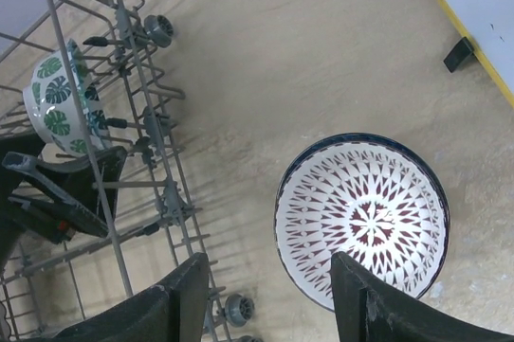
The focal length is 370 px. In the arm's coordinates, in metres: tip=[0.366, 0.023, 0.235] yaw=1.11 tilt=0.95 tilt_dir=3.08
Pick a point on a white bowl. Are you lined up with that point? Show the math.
White bowl: pixel (55, 119)
Where the gripper would land if lowered vertically: (366, 231)
Offset right in the picture ≈ -0.253 m
Offset up in the picture ≈ 0.096 m
Picture right, in the arm's axes = (cos(yaw), sin(yaw)) = (cos(1.11), sin(1.11)) = (0.445, 0.896)
Picture up, in the arm's axes = (-sin(yaw), cos(yaw)) = (-0.896, 0.445)
Move = offset right · picture right + offset up · picture up = -0.253 · (0.445, 0.896) + 0.096 · (-0.896, 0.445) = (-0.199, -0.184) m
Goal = tip + move = (0.366, 0.023) + (-0.199, -0.184) = (0.167, -0.161) m
Length of the move = √((-0.199)² + (-0.184)²) = 0.271 m
Lined up (within 0.02 m)? 0.271 ≥ 0.02, so no
